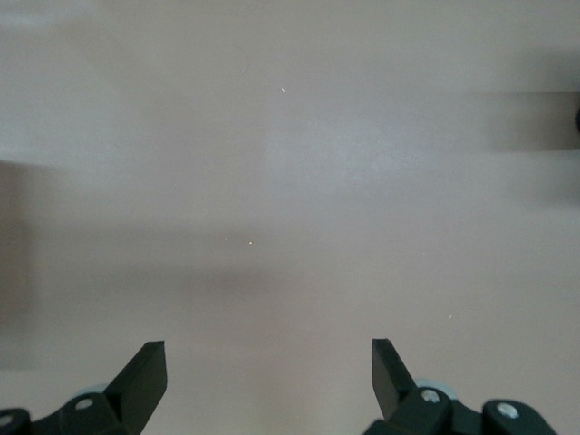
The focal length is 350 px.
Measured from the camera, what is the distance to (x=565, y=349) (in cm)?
64.5

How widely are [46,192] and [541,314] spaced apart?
36.79 inches

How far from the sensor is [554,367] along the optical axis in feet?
2.128

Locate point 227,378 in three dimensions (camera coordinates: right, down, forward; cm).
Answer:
(-12.2, 30.3, 66.3)

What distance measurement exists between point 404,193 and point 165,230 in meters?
0.436

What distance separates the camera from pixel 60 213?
0.638 meters

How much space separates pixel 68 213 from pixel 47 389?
1.140 feet

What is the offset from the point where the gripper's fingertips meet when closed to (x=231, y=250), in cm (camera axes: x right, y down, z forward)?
(-10.0, -0.2, 47.5)

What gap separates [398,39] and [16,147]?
2.307ft

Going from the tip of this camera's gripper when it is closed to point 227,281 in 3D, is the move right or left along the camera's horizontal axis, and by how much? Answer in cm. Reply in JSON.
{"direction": "left", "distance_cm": 10.7}

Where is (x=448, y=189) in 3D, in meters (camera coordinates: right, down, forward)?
(0.277, -0.052, 0.621)

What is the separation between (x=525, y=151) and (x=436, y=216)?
19.0 cm

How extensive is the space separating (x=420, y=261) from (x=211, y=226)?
38.4cm

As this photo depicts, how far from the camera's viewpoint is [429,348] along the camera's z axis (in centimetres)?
65.0

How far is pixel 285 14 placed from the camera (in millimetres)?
597

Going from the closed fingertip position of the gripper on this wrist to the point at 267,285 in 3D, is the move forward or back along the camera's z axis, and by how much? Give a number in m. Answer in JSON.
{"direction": "forward", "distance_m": 0.480}

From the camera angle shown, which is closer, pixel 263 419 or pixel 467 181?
pixel 467 181

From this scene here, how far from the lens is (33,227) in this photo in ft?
2.105

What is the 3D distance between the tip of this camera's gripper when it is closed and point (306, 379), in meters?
0.554

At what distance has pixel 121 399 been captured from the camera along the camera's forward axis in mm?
114

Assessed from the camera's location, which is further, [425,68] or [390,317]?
[390,317]

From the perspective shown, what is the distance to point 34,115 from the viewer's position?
62.1cm

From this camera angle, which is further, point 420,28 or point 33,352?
point 33,352

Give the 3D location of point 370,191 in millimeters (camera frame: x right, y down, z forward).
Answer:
(139, -48, 624)

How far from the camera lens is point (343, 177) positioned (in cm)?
62.2
